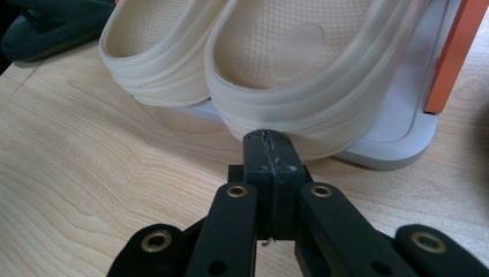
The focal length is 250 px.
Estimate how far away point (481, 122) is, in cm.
12.3
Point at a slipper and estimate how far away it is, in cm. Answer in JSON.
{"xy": [302, 55], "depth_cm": 12.8}
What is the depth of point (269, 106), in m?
0.098
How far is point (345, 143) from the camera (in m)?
0.119
